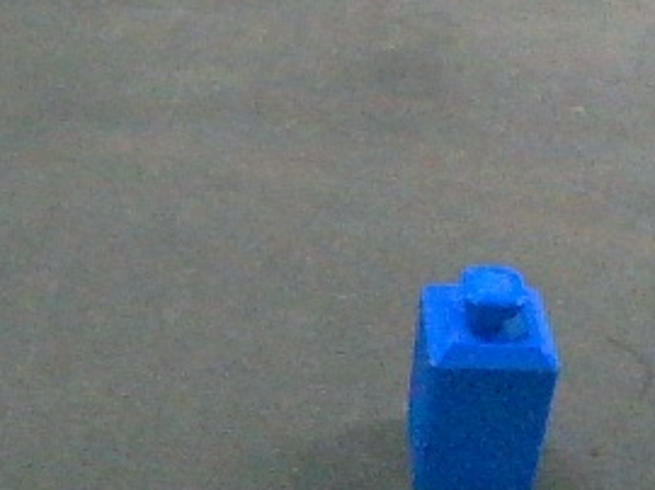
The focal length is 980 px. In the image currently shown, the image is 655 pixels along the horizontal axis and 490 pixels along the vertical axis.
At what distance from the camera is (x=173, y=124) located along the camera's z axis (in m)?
0.640

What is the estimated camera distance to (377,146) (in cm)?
62.3

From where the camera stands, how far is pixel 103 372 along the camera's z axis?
1.417 ft

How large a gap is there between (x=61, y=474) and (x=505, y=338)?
0.179 meters

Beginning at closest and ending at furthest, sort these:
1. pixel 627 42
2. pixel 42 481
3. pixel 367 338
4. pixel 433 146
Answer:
pixel 42 481, pixel 367 338, pixel 433 146, pixel 627 42

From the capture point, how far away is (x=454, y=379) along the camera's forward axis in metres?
0.340

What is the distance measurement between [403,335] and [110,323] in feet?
0.450

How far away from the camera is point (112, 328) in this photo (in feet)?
1.505

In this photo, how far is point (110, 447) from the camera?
395mm

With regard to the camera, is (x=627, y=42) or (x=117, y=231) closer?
(x=117, y=231)

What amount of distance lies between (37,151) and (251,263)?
18.2 centimetres

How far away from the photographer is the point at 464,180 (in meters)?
0.589

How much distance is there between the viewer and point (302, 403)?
41.9 centimetres

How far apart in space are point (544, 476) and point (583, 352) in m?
0.083

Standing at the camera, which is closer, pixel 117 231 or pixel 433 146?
pixel 117 231

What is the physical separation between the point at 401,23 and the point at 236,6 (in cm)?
14.3

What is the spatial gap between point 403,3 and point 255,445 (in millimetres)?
553

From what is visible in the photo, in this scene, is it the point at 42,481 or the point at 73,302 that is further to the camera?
the point at 73,302

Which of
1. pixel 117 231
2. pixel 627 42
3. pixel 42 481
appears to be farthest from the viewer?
pixel 627 42

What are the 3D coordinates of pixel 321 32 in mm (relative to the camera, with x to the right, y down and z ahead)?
(-5, -172, 790)

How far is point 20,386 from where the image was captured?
422 mm

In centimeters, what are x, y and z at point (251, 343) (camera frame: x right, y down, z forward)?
(-3.5, 4.5, 45.3)

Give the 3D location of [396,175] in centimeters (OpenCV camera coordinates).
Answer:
(4.2, -4.2, 59.2)
